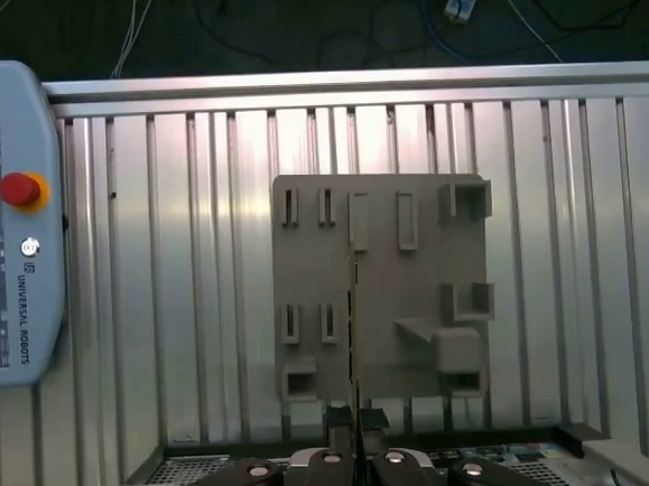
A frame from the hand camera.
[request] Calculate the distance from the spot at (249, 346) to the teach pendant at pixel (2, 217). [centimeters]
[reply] Around 25.0cm
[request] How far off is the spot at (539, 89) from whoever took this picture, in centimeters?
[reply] Around 45.2cm
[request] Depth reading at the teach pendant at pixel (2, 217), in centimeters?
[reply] Around 39.5cm
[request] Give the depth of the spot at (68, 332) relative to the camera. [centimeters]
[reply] Around 42.1cm
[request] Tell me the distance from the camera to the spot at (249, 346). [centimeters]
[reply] Around 42.7cm
